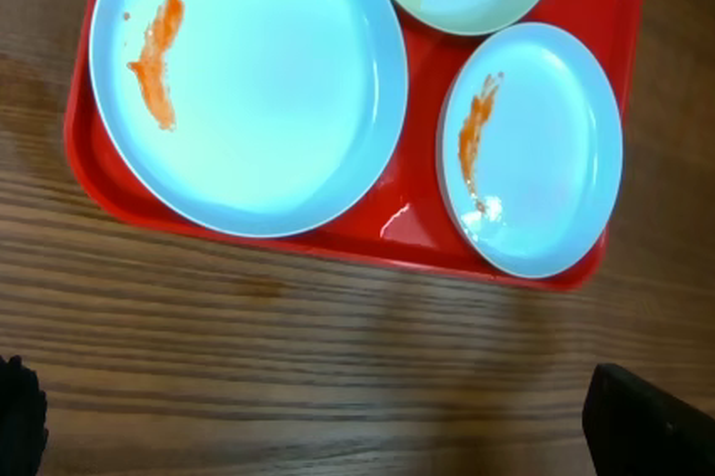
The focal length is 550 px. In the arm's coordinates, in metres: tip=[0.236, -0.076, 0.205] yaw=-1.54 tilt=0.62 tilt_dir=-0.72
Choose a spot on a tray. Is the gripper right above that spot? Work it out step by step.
Tray: pixel (397, 232)
Going straight down, the gripper lands at: (132, 258)
Gap right in the image ≈ 0.168 m
Gap up in the image ≈ 0.009 m
Image right, in the arm's axes = (cos(yaw), sin(yaw)) = (cos(-1.54), sin(-1.54)) = (0.031, -1.000)
Image up, in the arm's axes = (-sin(yaw), cos(yaw)) = (1.000, 0.031)
Move = gap right * image right + gap up * image up = 0.168 * (0.031, -1.000) + 0.009 * (1.000, 0.031) = (0.014, -0.168) m
Goal = tip + move = (0.236, -0.076) + (0.014, -0.168) = (0.250, -0.244) m
Length of the move = sqrt(0.014^2 + (-0.168)^2) = 0.169 m
Lined up (within 0.02 m)? 0.169 >= 0.02, so no
